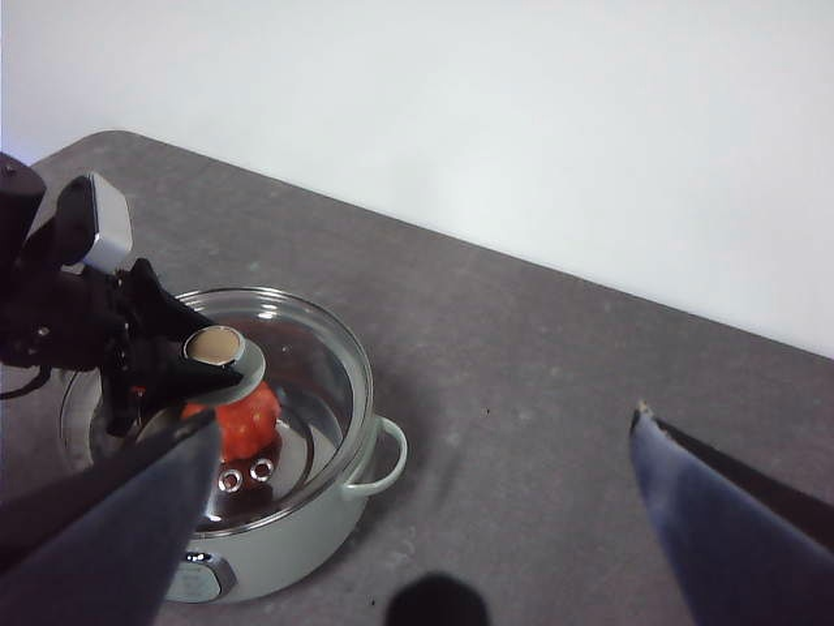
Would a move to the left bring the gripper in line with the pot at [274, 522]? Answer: Yes.
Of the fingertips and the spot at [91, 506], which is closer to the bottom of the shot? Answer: The spot at [91, 506].
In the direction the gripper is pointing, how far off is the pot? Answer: 8.5 inches.
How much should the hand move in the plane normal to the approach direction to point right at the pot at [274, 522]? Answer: 4.2 inches to the left, 8.5 inches down.
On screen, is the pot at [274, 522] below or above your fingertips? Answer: Below.
